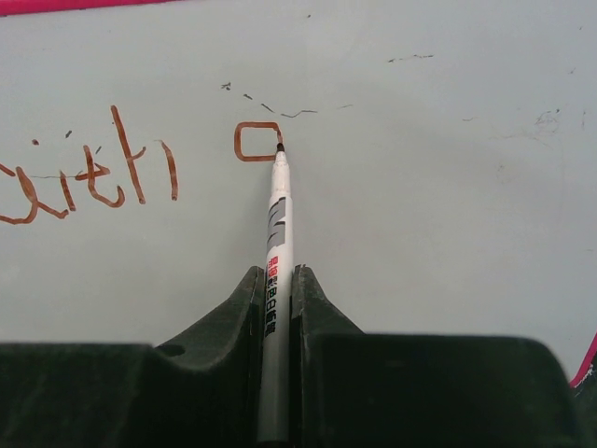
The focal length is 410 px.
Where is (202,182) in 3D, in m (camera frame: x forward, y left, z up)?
(0.200, 0.047, 0.020)

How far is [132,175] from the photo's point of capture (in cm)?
19.6

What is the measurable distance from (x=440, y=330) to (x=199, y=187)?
17.9cm

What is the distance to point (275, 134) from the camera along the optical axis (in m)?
0.189

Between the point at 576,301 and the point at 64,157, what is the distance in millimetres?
312

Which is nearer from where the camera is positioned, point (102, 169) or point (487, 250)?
point (102, 169)

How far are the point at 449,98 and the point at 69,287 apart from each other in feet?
0.737

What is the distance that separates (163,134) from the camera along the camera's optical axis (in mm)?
186

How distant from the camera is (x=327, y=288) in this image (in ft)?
0.781

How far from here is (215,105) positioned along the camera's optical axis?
7.11 inches

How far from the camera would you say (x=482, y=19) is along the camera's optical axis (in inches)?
6.65

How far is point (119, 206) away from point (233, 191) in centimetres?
5.8

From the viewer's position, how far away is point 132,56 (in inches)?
6.63

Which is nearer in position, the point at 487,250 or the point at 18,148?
the point at 18,148

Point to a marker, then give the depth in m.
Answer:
(277, 215), 0.161 m

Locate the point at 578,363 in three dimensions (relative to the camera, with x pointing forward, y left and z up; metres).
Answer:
(0.297, -0.210, -0.104)

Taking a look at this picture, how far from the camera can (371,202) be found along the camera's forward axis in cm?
21.0

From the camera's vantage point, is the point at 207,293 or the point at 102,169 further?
the point at 207,293
